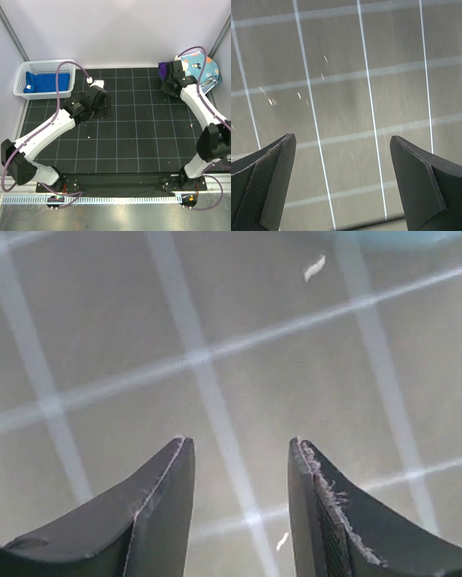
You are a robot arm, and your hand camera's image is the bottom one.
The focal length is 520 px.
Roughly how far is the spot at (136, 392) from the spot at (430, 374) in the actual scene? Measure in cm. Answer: About 18.0 cm.
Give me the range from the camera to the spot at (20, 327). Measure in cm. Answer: About 33.7 cm.
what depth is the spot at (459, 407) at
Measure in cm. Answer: About 30.4 cm.
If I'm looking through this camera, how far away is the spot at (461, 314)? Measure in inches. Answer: About 11.6 in.
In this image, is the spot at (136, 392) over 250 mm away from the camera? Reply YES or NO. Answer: YES.
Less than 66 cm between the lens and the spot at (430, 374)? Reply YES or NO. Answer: YES.
